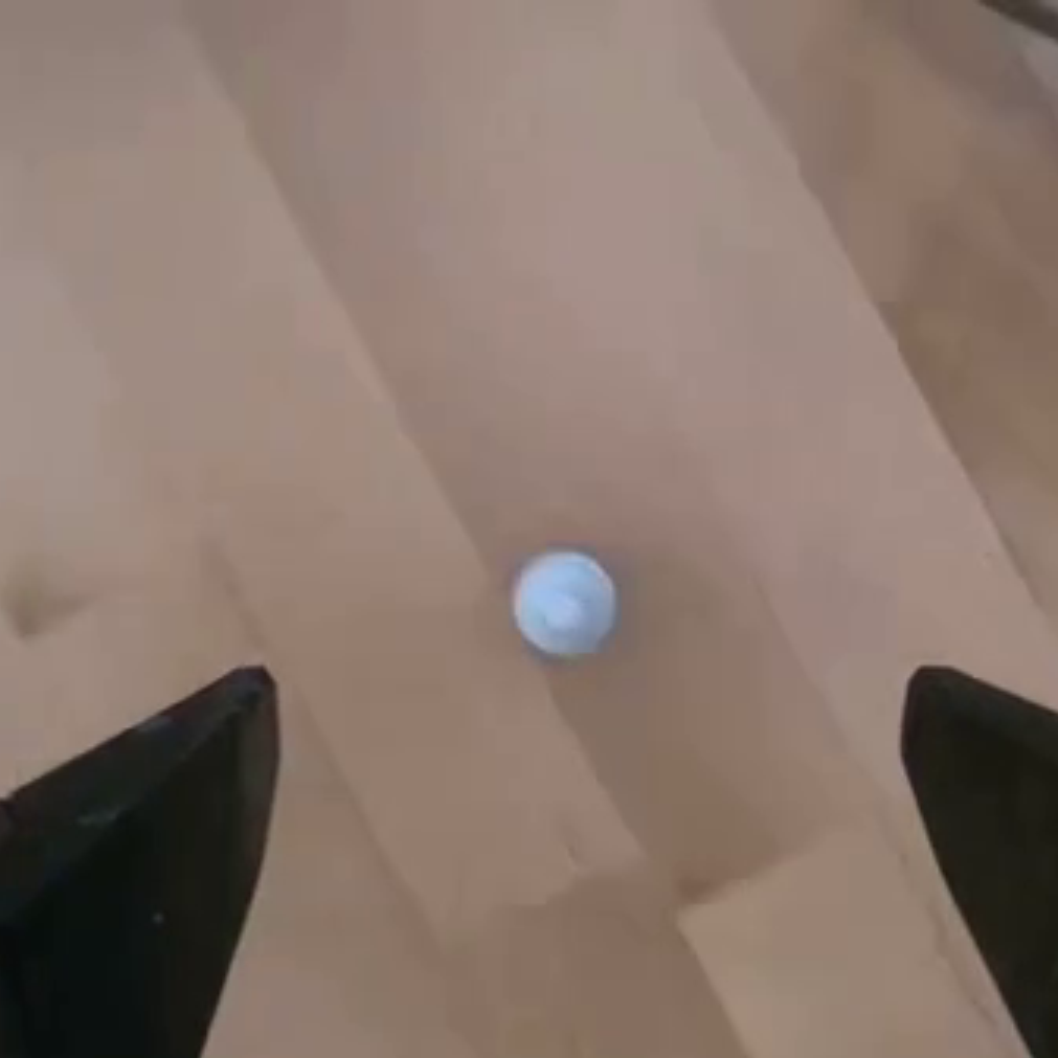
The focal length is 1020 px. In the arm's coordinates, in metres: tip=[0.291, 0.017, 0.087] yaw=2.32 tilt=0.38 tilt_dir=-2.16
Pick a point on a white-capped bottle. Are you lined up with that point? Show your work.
White-capped bottle: pixel (563, 604)
Where the gripper would land: (592, 659)
Error right in the image ≈ -0.005 m
Error up in the image ≈ 0.012 m
Image right, in the arm's axes = (cos(yaw), sin(yaw)) = (cos(2.32), sin(2.32)) = (-0.681, 0.732)
Image up, in the arm's axes = (-sin(yaw), cos(yaw)) = (-0.732, -0.681)
Move = error right · image right + error up · image up = -0.005 · (-0.681, 0.732) + 0.012 · (-0.732, -0.681) = (-0.005, -0.012) m
Target = tip + move = (0.291, 0.017) + (-0.005, -0.012) = (0.286, 0.005) m
Distance to move = √((-0.005)² + (-0.012)²) = 0.013 m
Lined up (within 0.02 m)? 0.013 < 0.02, so yes
